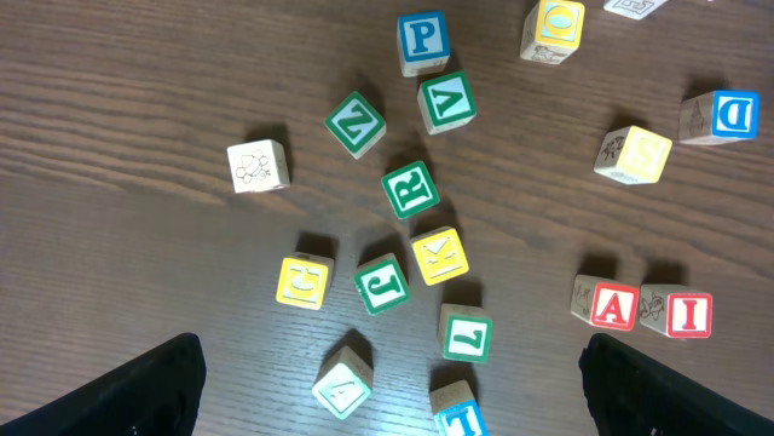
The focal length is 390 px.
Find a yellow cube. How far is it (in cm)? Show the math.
Location: (437, 246)
Opposite edges: (431, 231), (448, 279)
Span in the image = sqrt((448 - 431)**2 + (279 - 231)**2) = 51 px
Physical span ~ 3.3 cm
Depth = focal length * physical span / span in the image = 390 * 3.3 / 51 = 25.2 cm
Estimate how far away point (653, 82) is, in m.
0.283
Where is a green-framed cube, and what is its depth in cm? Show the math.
Location: (356, 125)
Opposite edges: (338, 106), (375, 143)
Span in the image = sqrt((375 - 338)**2 + (143 - 106)**2) = 52 px
Physical span ~ 3.3 cm
Depth = focal length * physical span / span in the image = 390 * 3.3 / 52 = 24.8 cm
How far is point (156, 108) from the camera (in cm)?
28.1
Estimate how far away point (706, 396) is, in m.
0.064
